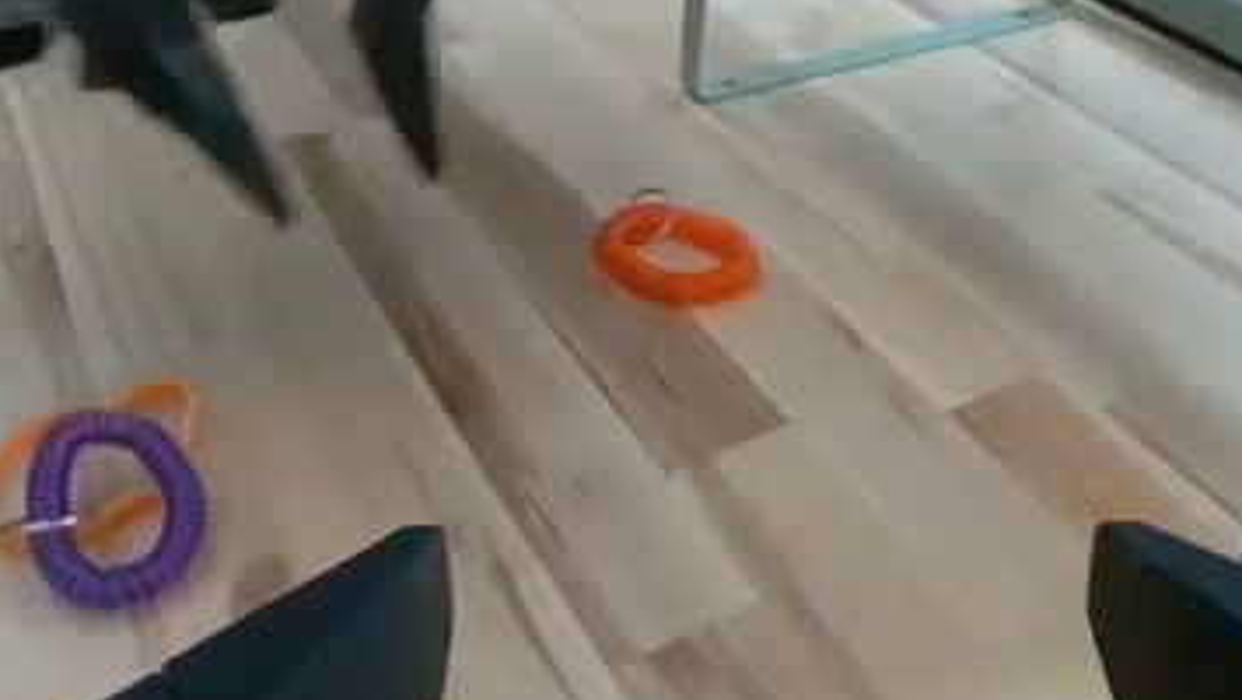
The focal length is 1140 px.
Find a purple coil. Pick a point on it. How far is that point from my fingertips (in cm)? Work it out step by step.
Where the fingertips would meet: at (801, 555), depth ≈ 10.9 cm
Purple coil: at (99, 586), depth ≈ 27.2 cm
Forward = object depth - fingertip depth = 27.2 - 10.9 = 16.3 cm
Right of the fingertips ≈ -15.3 cm
Down from the fingertips ≈ 3.6 cm
Total distance = sqrt(forward^2 + right^2 + down^2) = sqrt(16.3^2 + (-15.3)^2 + 3.6^2) = 22.6 cm
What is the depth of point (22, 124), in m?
0.444
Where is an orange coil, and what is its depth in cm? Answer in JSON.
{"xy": [162, 400], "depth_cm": 33.1}
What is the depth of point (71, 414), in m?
0.299
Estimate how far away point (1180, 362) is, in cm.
36.7
